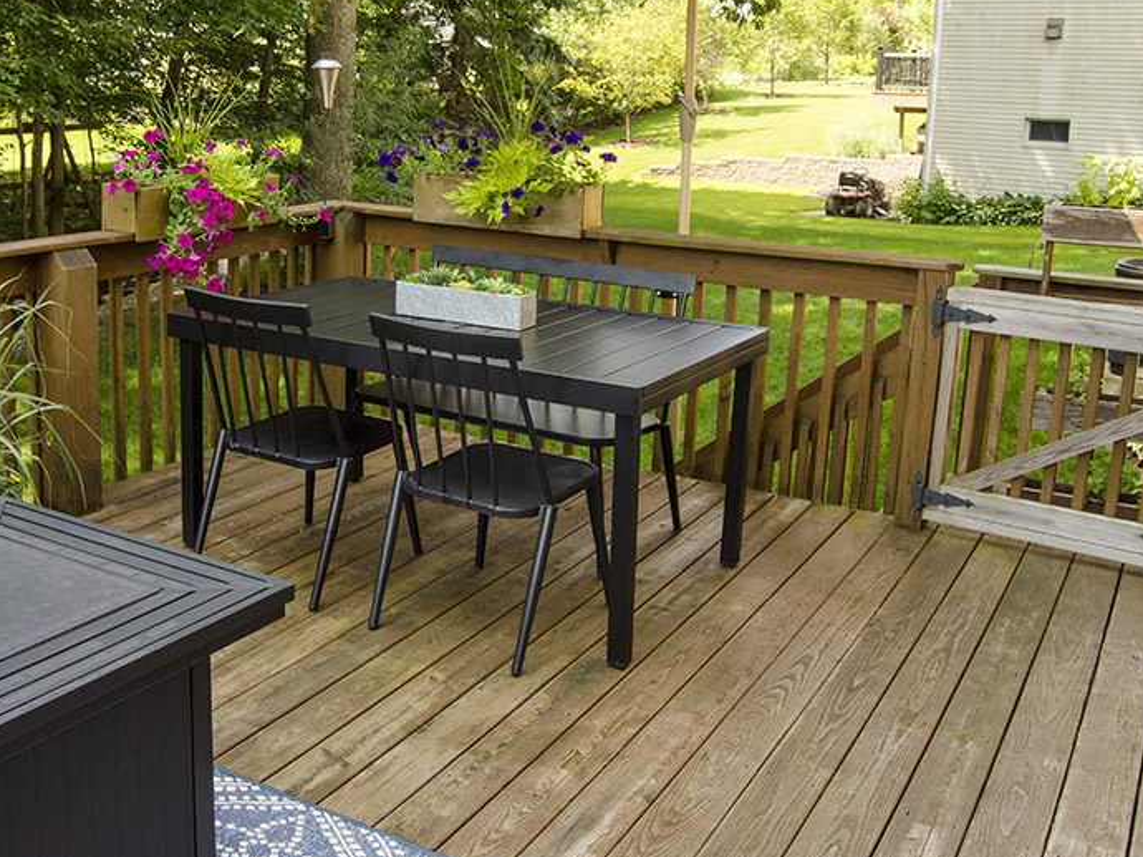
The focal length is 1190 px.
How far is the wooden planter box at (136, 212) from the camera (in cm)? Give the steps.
Endpoints: (101, 212), (170, 212)
Real size ≈ 23.3 cm
Size in the image = 170 − 101 = 69 px
Distance = focal length × real size / size in the image = 1190 × 23.3 / 69 = 401.8 cm
